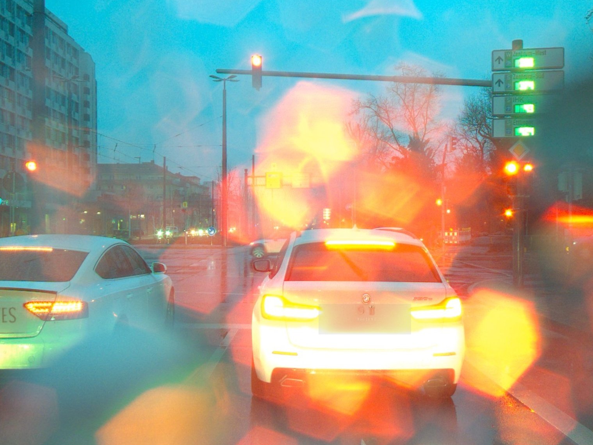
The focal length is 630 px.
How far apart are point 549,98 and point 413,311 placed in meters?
13.0

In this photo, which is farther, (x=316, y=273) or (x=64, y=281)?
(x=64, y=281)

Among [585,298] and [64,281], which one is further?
[585,298]

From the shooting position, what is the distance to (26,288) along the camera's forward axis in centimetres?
515

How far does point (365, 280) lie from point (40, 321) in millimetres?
2599

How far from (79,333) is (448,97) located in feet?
43.6

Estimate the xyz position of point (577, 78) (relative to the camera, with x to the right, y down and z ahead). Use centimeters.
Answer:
(708, -345, 1562)

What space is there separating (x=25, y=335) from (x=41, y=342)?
0.13 metres

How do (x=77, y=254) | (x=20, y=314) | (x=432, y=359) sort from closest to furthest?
(x=432, y=359) → (x=20, y=314) → (x=77, y=254)

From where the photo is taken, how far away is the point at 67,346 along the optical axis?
5.17 metres

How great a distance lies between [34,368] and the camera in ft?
16.3

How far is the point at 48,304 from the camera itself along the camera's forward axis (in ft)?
16.9

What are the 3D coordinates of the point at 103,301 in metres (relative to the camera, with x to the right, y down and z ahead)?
(-1.67, 0.65, 5.52)

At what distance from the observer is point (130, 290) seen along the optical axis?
20.8 ft

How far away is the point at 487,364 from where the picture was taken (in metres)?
4.76

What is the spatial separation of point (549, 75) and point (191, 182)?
118 ft

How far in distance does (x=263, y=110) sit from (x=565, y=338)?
61631mm

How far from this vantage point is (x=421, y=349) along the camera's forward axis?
4.83 metres

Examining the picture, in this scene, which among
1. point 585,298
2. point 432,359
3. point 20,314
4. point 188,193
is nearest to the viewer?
point 432,359

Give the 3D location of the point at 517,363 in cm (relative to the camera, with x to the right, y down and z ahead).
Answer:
(167, 102, 471)

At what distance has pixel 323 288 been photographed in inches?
190

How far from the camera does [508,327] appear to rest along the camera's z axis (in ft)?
15.5

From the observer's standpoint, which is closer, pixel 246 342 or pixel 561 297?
pixel 246 342
